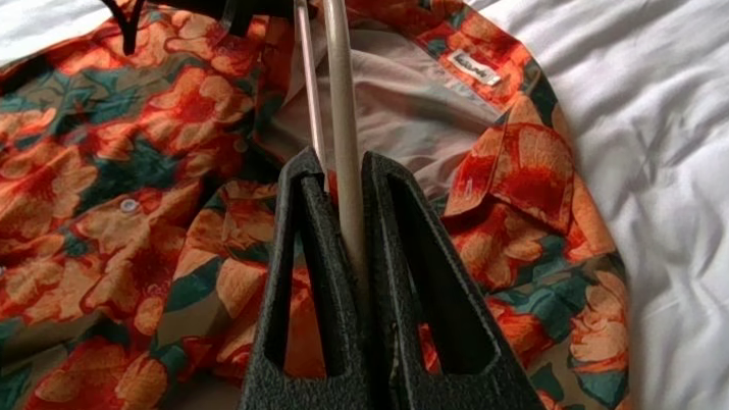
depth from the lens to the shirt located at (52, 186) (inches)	19
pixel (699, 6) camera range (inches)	25
